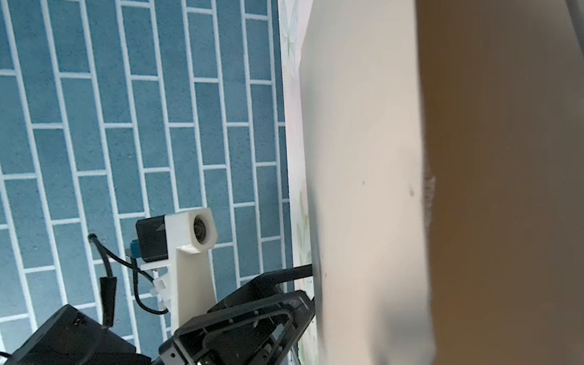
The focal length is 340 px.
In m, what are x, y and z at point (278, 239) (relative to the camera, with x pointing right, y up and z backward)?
(-0.019, -0.100, -0.635)

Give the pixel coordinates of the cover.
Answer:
[366,152]

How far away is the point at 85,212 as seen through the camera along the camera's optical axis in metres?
0.571

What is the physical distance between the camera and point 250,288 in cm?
28.2

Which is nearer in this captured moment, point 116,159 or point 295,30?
point 295,30

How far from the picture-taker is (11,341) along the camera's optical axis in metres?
0.573

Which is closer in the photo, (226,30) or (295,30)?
(295,30)

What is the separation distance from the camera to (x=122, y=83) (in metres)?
0.560

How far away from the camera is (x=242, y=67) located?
58.9 cm

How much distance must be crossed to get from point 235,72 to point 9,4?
272 millimetres

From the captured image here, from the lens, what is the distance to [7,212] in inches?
21.77

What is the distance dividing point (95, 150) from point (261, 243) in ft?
0.903

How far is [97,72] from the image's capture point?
553 mm

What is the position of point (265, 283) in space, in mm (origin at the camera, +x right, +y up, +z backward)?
(-19, -79, -287)

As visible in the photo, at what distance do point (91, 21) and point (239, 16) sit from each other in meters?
0.195

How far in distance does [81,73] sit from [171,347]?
0.466 metres

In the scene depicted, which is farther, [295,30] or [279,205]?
[279,205]

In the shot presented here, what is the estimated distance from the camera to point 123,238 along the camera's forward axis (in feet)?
1.919
